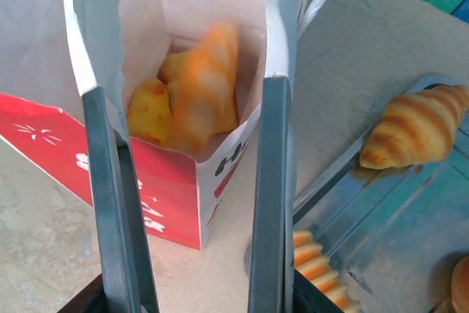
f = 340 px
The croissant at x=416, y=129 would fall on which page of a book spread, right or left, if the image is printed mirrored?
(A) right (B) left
(B)

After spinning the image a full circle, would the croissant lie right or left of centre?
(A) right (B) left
(A)

